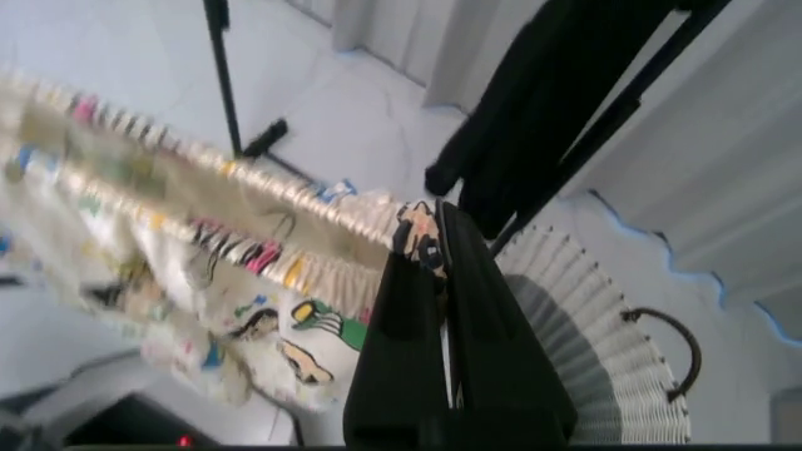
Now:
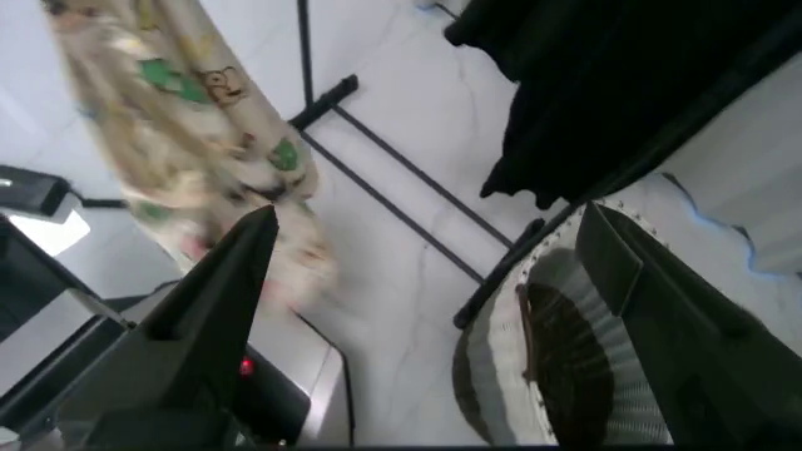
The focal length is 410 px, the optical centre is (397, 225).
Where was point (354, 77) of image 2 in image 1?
[282, 122]
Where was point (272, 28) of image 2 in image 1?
[192, 77]
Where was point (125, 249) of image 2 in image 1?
[35, 329]
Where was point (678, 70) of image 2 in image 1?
[582, 107]
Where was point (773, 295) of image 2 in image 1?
[694, 291]
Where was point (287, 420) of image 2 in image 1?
out of view
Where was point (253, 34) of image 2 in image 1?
[172, 84]
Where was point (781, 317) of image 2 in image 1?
[703, 311]
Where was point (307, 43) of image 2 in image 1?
[229, 92]
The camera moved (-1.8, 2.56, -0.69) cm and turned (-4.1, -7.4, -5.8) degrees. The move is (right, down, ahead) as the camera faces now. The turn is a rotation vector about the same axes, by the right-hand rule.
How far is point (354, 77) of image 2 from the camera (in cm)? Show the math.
Same point in image 1: (282, 122)
Lens distortion: small
Without the rotation = (282, 122) rotated by (4.1, 7.4, 5.8) degrees = (348, 85)
Shift in y = 85 - 77 = 8 px, too small to triangulate
Depth by eye ~ 125.2 cm
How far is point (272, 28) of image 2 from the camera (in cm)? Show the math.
Same point in image 1: (192, 77)
Lens distortion: small
Without the rotation = (192, 77) rotated by (4.1, 7.4, 5.8) degrees = (266, 35)
Shift in y = 35 - 28 = 7 px, too small to triangulate
Depth by eye ~ 133.1 cm
